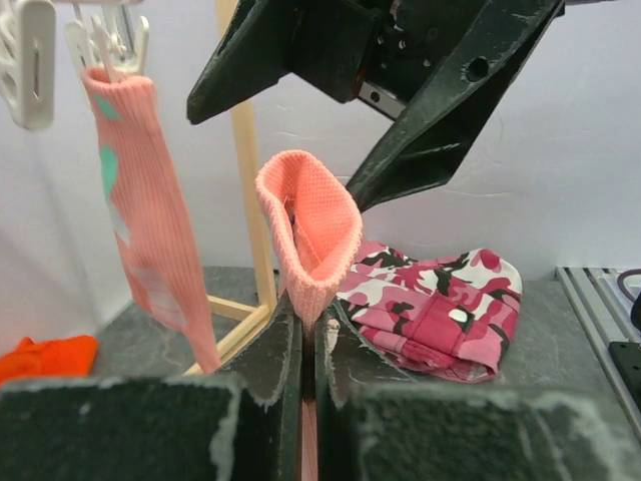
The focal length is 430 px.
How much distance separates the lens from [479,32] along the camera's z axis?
0.518ft

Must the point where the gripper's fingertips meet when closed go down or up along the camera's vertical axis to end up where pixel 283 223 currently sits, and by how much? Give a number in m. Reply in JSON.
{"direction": "up", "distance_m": 0.024}

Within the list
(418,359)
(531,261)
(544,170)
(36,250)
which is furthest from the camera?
(531,261)

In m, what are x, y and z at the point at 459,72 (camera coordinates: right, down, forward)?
(0.051, -0.062, 0.161)

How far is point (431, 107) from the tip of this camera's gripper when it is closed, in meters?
0.084

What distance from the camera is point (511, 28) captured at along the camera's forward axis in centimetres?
15.4

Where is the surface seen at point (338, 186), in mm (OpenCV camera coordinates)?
(6, -18, 147)

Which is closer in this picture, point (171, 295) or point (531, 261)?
point (171, 295)

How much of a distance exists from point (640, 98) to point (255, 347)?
2.409 ft

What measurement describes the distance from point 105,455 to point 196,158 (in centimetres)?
82.0

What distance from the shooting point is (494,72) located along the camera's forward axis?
160mm

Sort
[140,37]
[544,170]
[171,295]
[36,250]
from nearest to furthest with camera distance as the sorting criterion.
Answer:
[140,37] → [171,295] → [36,250] → [544,170]

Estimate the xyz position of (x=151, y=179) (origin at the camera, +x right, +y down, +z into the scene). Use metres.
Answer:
(-0.097, -0.035, 0.247)

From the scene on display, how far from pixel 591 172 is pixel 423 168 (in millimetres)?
598

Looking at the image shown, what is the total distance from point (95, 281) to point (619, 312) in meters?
0.799

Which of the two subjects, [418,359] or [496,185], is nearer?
[418,359]

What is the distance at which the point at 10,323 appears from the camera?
1.828 ft

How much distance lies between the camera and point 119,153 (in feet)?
0.837

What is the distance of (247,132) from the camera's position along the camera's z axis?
51.9 cm

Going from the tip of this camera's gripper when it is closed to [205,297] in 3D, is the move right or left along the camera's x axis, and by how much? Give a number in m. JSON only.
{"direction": "left", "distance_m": 0.073}

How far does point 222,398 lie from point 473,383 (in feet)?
1.747

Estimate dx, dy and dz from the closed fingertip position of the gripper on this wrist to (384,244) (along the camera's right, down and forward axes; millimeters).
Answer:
(119, -13, 643)

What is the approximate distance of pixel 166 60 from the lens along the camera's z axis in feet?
2.422

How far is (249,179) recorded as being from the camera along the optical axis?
546mm

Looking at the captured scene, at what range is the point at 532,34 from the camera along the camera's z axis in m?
0.162

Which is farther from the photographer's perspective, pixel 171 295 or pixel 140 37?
pixel 171 295

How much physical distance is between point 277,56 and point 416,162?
9.2 centimetres
